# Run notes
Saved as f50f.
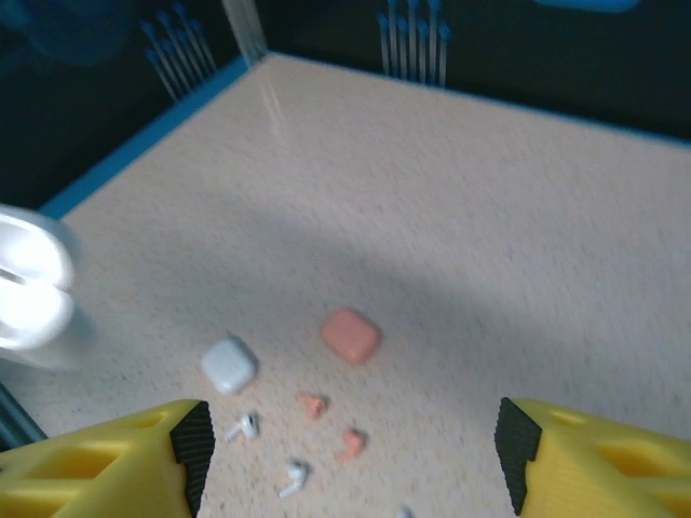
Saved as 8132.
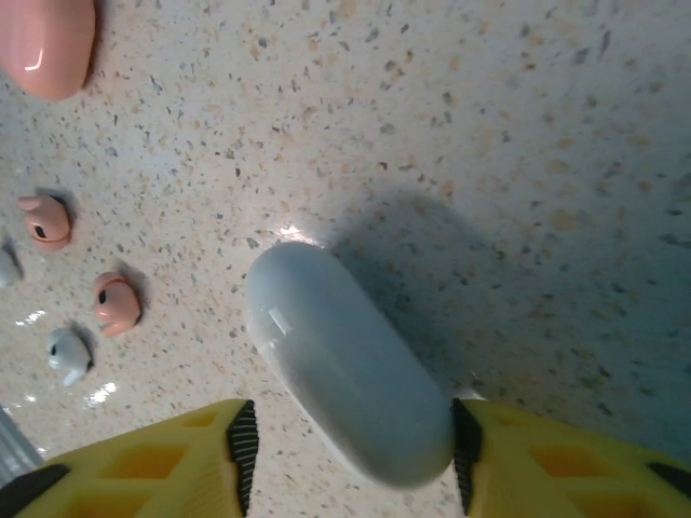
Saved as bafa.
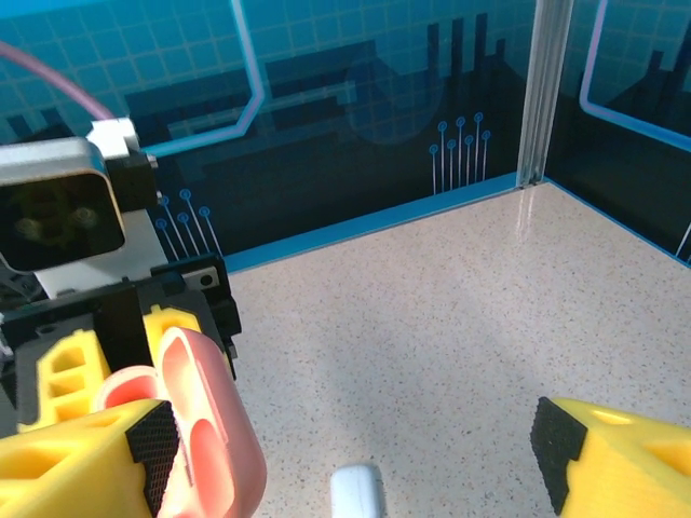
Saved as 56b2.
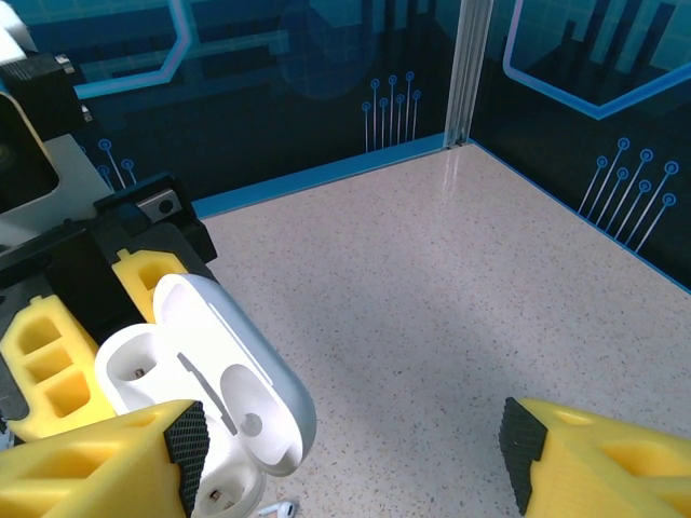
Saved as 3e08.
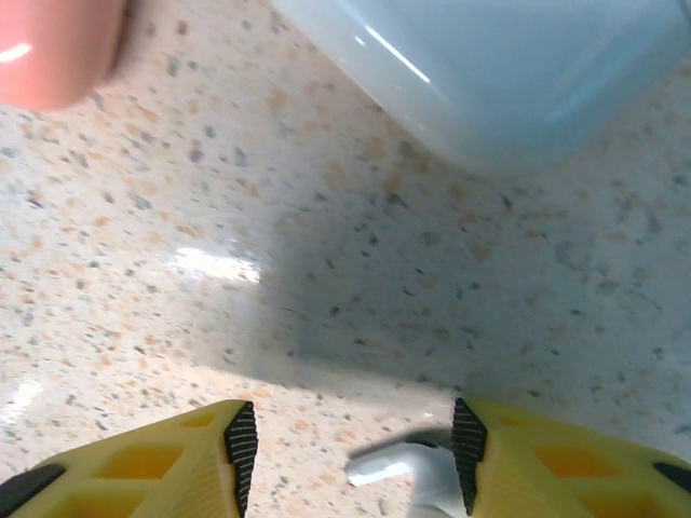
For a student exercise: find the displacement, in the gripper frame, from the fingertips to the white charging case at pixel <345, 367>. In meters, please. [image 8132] 0.002 left, then 0.018 up, then 0.004 back
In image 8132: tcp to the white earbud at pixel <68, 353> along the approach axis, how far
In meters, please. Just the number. 0.082
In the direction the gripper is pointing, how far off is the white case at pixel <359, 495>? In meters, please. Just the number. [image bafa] 0.185
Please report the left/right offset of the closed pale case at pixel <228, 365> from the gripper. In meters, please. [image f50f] 0.124 left
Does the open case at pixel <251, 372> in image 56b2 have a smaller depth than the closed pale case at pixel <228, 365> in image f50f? Yep.
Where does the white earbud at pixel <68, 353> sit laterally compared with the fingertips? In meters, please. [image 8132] 0.127 left
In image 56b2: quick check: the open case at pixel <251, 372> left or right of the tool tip left
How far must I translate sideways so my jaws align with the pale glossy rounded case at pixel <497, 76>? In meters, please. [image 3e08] 0.017 right
